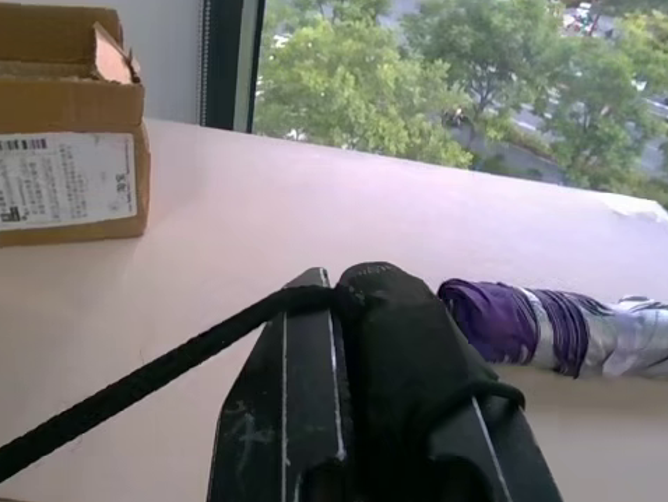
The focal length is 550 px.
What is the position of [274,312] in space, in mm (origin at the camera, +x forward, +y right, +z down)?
(78, -8, 9)

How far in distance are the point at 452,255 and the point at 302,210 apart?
118mm

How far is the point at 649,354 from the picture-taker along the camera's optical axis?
0.335 metres

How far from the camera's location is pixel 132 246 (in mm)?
365

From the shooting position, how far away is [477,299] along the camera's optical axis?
305 mm

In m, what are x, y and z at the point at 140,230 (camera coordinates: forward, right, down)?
(0.370, -0.133, -0.015)

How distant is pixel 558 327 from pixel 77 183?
29.0 centimetres

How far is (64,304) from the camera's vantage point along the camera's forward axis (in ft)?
1.040

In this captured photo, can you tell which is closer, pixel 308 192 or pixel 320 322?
pixel 320 322

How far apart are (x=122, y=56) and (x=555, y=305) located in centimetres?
32.2

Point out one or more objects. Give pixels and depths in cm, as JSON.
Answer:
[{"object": "purple patterned bottle", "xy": [597, 330], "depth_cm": 32.0}]

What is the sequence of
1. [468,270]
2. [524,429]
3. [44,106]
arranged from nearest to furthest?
1. [524,429]
2. [44,106]
3. [468,270]

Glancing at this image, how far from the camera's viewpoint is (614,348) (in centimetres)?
32.6

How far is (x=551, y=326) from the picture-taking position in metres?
0.312

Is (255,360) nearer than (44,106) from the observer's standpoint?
Yes

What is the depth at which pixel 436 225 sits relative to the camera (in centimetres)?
44.9

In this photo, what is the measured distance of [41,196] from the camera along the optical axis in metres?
0.320

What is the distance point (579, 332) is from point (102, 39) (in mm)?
341
